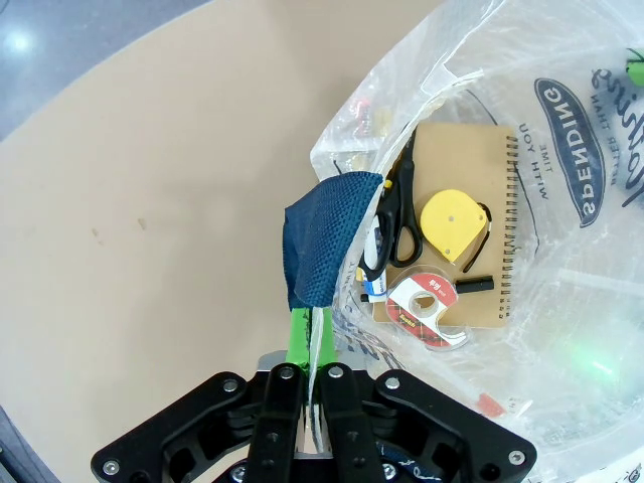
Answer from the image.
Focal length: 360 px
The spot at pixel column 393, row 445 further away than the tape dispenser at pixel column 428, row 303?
no

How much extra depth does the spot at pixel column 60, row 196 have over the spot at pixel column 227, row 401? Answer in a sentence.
The spot at pixel column 60, row 196 is farther by 9 inches.

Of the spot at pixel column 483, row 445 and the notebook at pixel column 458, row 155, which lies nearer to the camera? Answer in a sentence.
The spot at pixel column 483, row 445 is closer to the camera.

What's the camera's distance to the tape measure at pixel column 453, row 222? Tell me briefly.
Around 9 inches.

